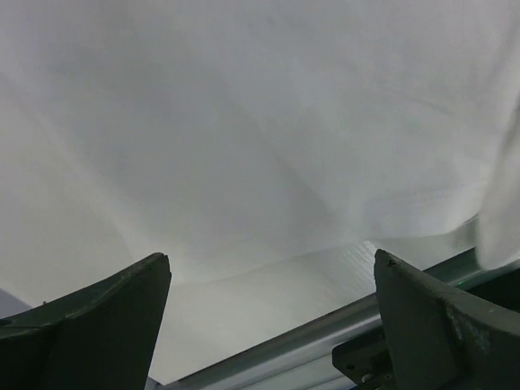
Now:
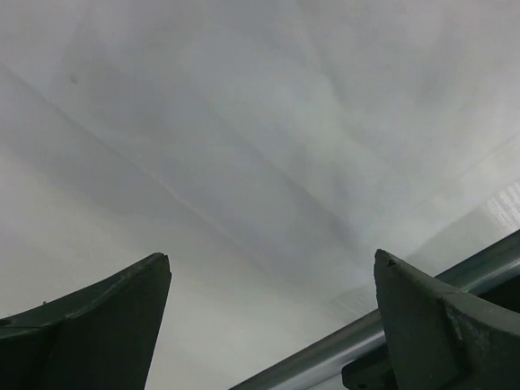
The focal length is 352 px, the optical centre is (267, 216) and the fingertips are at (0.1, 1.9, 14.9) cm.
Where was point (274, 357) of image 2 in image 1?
[267, 333]
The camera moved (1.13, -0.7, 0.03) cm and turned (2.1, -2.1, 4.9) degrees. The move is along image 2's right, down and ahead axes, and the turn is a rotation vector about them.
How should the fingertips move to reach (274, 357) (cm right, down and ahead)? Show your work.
Match in image 1: (267, 333)
Lens distortion: small
With the camera's turn undone = (267, 333) rotated by (-2.1, 2.1, -4.9) degrees = (291, 347)
Disparity in x = 291 - 274 = 17 px
Pixels from centre = 291 - 267 = 24 px
Depth = (focal length * move right - pixels from centre * move ahead) / disparity = (352 * 1.13 - 24 * 0.03) / 17 = (397.76 - 0.72) / 17 = 397.04 / 17 = 23.4 cm
Right of the camera = (x - centre x) * depth / focal length = (274 - 267) * 23.4 / 352 = 0.5 cm
Down from the camera = (y - centre y) * depth / focal length = (357 - 216) * 23.4 / 352 = 9.4 cm
Offset = (right, down, depth) - fingertips = (0.5, 9.4, 23.4) - (0.1, 1.9, 14.9) = (0.4, 7.5, 8.5) cm
If I closed now, would that point be between the fingertips? no
